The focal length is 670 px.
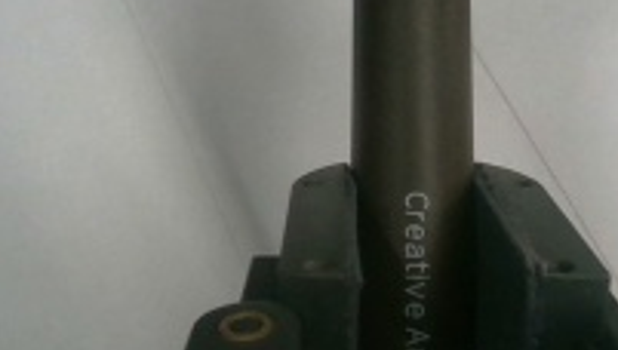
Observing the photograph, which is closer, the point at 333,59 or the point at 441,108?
the point at 441,108

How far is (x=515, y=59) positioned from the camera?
20.7 centimetres

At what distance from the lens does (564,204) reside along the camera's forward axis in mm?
190

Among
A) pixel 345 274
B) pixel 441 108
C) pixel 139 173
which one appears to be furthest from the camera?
pixel 139 173

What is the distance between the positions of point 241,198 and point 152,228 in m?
0.025

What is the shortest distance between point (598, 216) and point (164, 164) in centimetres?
12.5

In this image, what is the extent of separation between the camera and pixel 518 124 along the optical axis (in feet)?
0.653

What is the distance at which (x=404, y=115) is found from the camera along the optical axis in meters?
0.088

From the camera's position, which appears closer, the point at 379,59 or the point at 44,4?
the point at 379,59

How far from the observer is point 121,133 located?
19.2cm

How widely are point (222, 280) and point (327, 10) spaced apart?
3.57 inches

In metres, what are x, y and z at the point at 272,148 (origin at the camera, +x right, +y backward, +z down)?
(-0.010, -0.193, -0.007)

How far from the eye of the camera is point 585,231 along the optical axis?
0.612 feet

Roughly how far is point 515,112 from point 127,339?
0.420ft

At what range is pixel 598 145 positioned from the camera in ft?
0.648

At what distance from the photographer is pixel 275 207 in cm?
18.6

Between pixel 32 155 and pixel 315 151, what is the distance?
7.8 centimetres

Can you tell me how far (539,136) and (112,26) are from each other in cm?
13.3

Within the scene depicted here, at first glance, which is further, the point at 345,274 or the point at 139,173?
the point at 139,173

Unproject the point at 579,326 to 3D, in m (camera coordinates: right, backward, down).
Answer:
(0.028, -0.067, 0.016)

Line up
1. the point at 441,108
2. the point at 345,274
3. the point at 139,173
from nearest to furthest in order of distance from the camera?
1. the point at 345,274
2. the point at 441,108
3. the point at 139,173

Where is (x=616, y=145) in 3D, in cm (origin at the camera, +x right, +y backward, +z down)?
(9.4, -19.8, -0.9)

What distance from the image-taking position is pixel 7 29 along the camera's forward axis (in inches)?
7.99
